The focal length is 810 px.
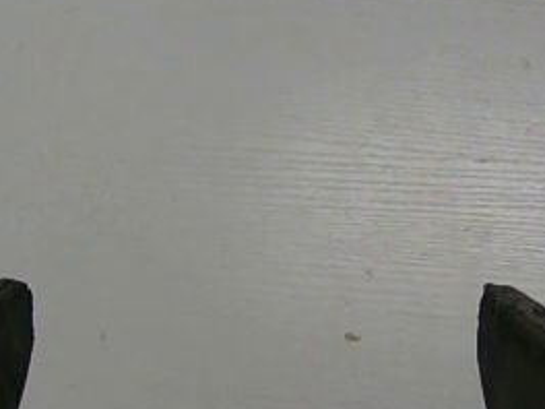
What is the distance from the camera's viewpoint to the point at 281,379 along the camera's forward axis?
1.203ft

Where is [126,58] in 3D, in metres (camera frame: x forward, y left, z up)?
(0.406, 0.072, 0.073)

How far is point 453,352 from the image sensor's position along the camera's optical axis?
1.181 ft

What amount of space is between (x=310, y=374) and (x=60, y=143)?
0.544 ft

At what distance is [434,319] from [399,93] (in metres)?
0.107

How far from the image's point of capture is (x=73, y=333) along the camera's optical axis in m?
0.382

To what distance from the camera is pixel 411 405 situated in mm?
358

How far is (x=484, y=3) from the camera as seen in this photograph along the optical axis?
391mm

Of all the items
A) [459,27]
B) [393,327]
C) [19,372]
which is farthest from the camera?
[459,27]

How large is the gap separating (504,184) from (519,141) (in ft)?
0.072

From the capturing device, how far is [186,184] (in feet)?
1.278

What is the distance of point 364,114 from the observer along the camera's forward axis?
0.386m

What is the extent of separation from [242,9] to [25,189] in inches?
5.46

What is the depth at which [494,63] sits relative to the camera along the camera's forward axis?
38.4 cm

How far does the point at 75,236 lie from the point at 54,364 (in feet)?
0.200

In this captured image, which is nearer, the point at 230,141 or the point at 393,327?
the point at 393,327

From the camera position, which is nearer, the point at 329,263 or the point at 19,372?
the point at 19,372

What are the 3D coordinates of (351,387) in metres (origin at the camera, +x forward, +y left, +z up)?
(0.362, -0.036, -0.082)

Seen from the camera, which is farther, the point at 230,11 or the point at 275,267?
the point at 230,11

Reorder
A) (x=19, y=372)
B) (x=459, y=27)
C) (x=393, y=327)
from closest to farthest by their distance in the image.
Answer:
(x=19, y=372) < (x=393, y=327) < (x=459, y=27)

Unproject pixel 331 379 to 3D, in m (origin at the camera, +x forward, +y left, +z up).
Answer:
(0.364, -0.027, -0.078)

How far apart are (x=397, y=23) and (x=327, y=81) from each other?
0.146 feet

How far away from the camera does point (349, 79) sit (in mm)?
391
